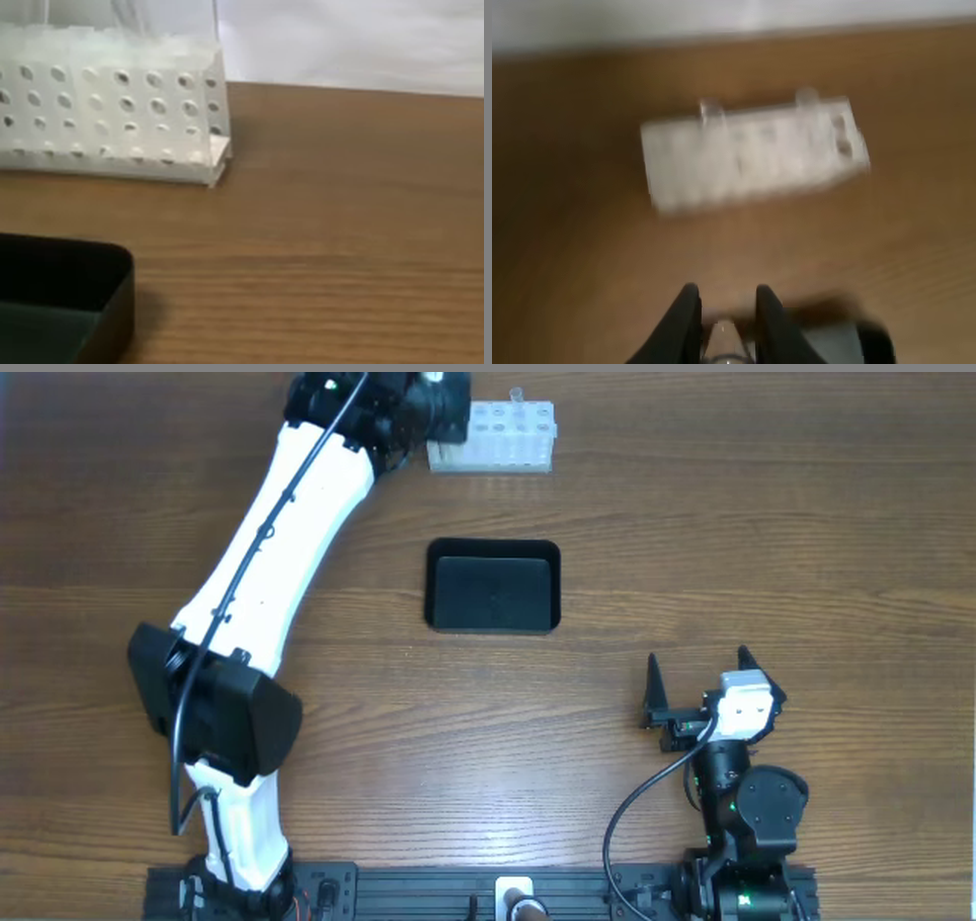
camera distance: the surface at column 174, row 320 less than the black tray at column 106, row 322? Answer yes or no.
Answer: no
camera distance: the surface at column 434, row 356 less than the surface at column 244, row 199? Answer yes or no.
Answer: yes
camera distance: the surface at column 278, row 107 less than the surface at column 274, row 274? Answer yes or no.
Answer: no
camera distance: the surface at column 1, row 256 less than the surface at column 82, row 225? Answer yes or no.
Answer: yes
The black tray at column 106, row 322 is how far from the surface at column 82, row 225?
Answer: About 152 millimetres apart.
